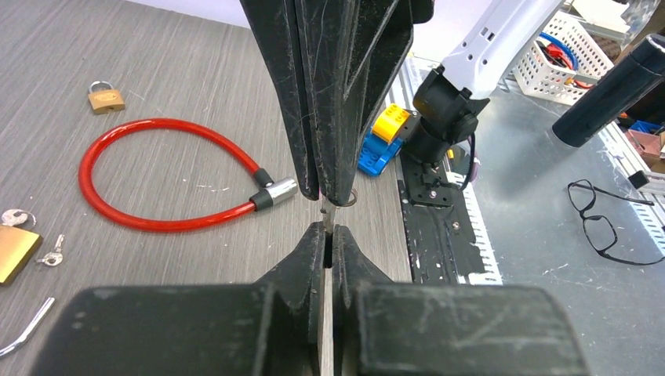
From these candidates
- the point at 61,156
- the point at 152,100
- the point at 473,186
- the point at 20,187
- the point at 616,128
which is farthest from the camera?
the point at 616,128

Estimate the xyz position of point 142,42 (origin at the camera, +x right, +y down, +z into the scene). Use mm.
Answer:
(-309, -238, 547)

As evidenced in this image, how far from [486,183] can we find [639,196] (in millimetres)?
337

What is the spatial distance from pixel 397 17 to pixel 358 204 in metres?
0.348

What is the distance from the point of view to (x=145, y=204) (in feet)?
1.275

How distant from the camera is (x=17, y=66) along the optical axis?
1.494 ft

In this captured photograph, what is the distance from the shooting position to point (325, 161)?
11.1cm

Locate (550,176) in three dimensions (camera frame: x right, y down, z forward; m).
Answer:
(0.392, -0.022, 0.606)

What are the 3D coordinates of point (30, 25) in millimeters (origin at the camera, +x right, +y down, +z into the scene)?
(-454, -246, 506)

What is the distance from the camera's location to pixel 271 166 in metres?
0.466

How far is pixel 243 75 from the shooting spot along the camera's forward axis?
561mm

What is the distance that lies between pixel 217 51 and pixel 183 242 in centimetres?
36.4

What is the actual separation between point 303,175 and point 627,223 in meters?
0.700

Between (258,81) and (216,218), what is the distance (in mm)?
277

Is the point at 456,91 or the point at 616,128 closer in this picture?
the point at 456,91

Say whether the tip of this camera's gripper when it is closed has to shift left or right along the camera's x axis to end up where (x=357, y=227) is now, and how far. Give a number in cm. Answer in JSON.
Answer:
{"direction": "right", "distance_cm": 3.7}

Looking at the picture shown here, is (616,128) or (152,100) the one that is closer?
(152,100)

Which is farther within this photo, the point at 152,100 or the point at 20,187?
the point at 152,100

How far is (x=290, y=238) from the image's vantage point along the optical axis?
41.1 centimetres

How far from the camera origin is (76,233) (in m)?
0.351

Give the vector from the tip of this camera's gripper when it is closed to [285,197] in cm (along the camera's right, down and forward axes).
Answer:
(-5.7, -0.7, 28.0)

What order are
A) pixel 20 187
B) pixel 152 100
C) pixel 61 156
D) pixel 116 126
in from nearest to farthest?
1. pixel 20 187
2. pixel 61 156
3. pixel 116 126
4. pixel 152 100

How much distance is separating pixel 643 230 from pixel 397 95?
48.6cm

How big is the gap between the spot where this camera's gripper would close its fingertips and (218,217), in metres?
0.274

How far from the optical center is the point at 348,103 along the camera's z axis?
0.114 metres

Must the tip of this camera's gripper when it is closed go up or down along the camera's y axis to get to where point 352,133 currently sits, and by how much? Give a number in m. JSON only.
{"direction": "up", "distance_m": 0.038}

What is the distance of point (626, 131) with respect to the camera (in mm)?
2347
